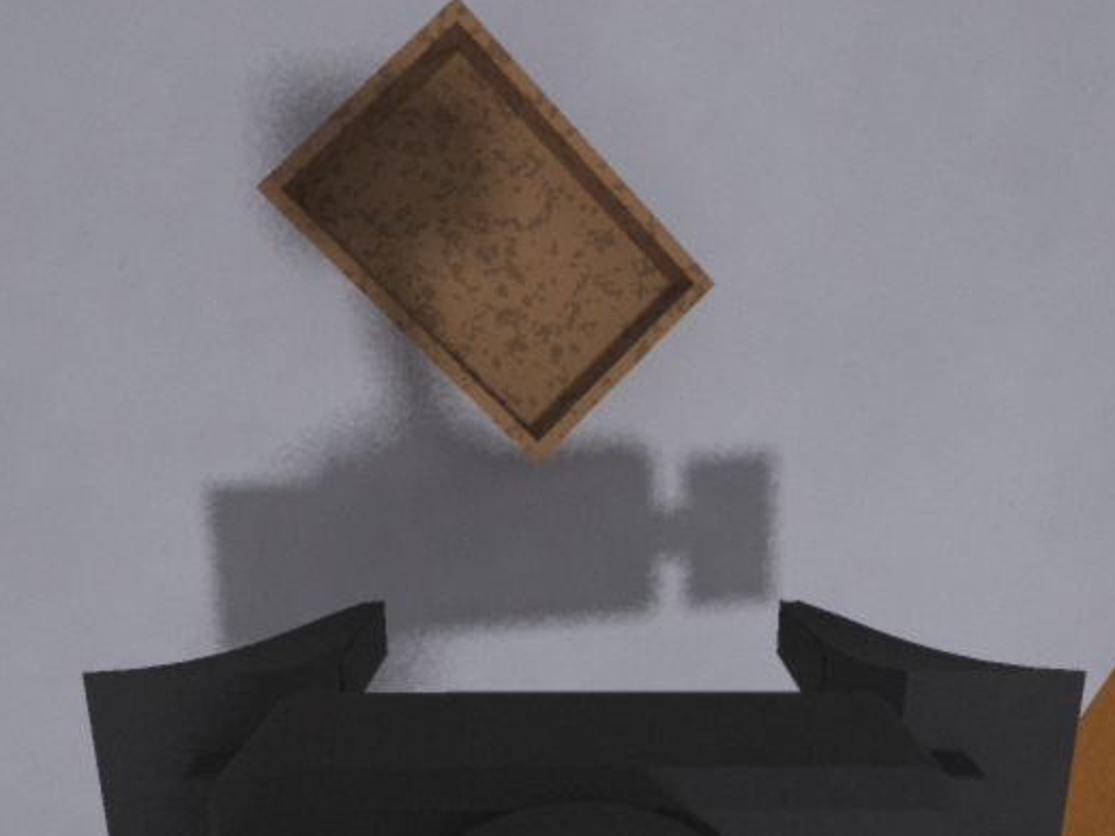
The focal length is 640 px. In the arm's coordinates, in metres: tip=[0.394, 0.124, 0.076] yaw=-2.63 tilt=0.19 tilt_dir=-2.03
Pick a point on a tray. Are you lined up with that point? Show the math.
Tray: at (487, 230)
Going straight down, the gripper lands at: (567, 594)
Error right in the image ≈ -0.023 m
Error up in the image ≈ 0.114 m
Image right, in the arm's axes = (cos(yaw), sin(yaw)) = (cos(-2.63), sin(-2.63)) = (-0.872, -0.490)
Image up, in the arm's axes = (-sin(yaw), cos(yaw)) = (0.490, -0.872)
Move = error right × image right + error up × image up = -0.023 × (-0.872, -0.490) + 0.114 × (0.490, -0.872) = (0.076, -0.088) m
Target = tip + move = (0.394, 0.124) + (0.076, -0.088) = (0.470, 0.036) m
Distance to move = √(0.076² + (-0.088)²) = 0.116 m
Lined up (within 0.02 m)? 0.116 ≥ 0.02, so no
